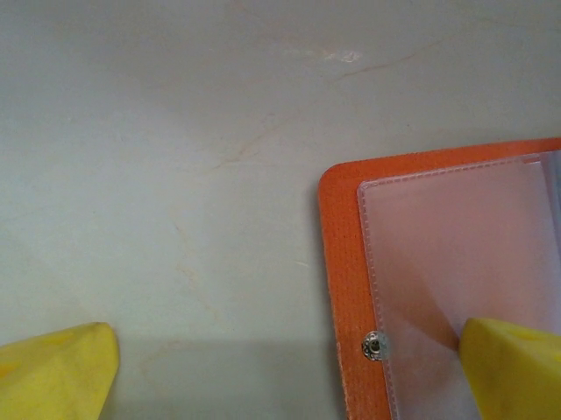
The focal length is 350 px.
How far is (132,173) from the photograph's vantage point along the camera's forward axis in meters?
0.096

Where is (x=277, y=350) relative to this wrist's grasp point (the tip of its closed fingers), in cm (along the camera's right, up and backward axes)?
(-0.3, -0.6, -0.5)

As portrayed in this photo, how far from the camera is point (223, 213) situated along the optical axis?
0.322 ft

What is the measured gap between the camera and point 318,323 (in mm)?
100

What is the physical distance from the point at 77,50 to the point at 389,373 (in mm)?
128

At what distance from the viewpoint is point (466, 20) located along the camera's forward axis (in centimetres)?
10.8

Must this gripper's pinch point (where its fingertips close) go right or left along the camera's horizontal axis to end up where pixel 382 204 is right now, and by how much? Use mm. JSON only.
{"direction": "right", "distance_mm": 28}

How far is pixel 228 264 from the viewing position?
0.098 m

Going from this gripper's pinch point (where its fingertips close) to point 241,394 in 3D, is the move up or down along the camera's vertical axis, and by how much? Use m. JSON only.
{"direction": "down", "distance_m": 0.018}

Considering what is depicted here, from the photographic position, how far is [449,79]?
0.107 m

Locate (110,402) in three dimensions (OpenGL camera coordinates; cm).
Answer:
(-4.7, -5.3, -9.4)

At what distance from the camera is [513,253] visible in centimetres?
10.6

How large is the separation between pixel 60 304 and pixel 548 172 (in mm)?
150

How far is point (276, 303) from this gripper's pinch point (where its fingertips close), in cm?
1.0

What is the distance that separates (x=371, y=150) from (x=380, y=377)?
0.218ft

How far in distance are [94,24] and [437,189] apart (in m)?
0.110

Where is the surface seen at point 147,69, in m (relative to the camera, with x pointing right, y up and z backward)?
(-0.038, 0.040, -0.097)

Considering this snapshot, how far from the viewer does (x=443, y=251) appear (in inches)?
4.08

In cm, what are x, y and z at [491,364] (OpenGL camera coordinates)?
(5.0, -3.7, -8.1)

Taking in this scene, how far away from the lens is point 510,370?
2.90 inches

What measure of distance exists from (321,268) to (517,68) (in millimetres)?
90

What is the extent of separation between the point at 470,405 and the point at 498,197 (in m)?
0.064
